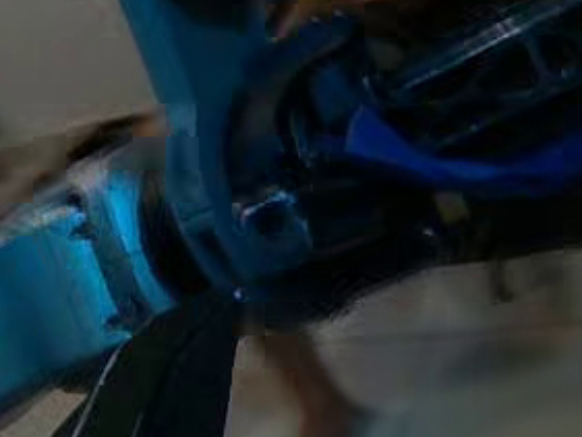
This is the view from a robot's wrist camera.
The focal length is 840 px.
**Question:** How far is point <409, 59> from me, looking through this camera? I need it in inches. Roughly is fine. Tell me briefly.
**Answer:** Point <409, 59> has a depth from the camera of 7 inches.

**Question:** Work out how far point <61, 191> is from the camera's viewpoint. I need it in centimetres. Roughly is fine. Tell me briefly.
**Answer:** The camera is separated from point <61, 191> by 25 centimetres.

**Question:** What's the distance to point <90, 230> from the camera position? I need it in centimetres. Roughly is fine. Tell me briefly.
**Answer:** Point <90, 230> sits 24 centimetres from the camera.

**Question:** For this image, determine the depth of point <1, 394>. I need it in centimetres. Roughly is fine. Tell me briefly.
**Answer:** Point <1, 394> is at a depth of 25 centimetres.

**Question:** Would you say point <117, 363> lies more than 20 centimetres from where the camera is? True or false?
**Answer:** False.

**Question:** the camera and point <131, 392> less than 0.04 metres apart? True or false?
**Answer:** False.

